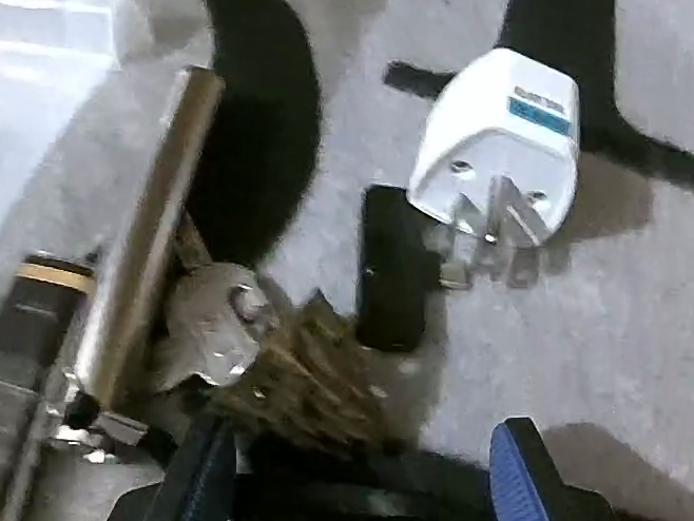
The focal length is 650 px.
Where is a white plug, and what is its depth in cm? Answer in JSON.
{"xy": [507, 118], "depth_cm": 13.4}
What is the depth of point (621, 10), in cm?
21.9
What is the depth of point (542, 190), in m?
0.144
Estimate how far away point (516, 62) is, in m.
0.144
